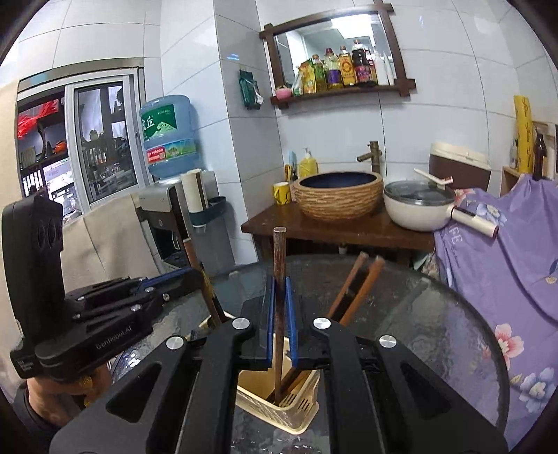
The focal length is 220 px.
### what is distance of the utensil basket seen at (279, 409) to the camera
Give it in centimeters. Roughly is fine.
12 centimeters or so.

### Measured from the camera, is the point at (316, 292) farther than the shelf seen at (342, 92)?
No.

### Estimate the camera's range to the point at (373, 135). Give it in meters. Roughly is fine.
0.93 meters, roughly.

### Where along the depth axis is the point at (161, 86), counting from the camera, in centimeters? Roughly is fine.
Approximately 96 centimeters.

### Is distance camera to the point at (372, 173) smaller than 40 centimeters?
No.

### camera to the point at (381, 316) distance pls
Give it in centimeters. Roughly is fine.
Depth: 37 centimeters.

